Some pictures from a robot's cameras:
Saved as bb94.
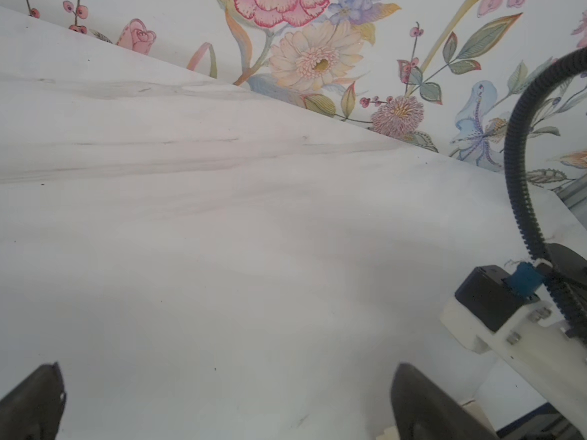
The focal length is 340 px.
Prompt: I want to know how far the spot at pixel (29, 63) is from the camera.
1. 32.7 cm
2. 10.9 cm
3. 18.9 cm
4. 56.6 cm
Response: 1

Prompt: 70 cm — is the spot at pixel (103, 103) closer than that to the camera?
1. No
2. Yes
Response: 2

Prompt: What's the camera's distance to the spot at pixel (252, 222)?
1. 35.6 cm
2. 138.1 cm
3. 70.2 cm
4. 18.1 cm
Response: 1

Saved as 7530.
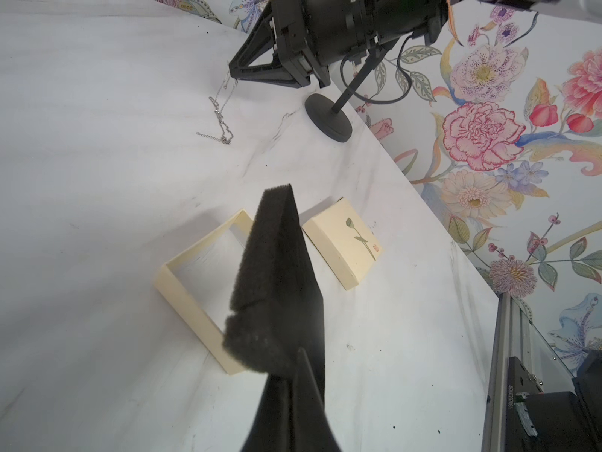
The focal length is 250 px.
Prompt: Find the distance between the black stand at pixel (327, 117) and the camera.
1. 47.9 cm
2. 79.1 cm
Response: 1

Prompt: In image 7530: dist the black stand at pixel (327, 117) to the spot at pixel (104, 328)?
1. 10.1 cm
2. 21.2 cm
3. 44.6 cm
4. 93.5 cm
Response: 3

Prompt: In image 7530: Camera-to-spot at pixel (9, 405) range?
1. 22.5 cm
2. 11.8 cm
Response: 2

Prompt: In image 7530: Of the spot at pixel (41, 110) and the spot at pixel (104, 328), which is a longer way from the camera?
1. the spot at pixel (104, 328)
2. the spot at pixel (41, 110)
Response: 2

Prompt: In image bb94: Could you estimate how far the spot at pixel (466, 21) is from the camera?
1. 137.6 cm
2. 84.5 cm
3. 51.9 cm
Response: 3

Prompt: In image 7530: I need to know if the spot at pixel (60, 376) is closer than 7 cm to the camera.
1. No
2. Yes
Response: 1

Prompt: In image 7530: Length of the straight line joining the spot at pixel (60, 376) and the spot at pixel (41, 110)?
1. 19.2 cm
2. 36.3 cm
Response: 1

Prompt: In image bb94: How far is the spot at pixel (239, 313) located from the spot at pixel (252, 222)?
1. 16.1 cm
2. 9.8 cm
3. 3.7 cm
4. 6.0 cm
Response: 2

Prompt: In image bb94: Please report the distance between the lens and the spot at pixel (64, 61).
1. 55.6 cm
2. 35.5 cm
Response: 2

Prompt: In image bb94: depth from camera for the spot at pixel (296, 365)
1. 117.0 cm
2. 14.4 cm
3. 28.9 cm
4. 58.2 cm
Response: 3

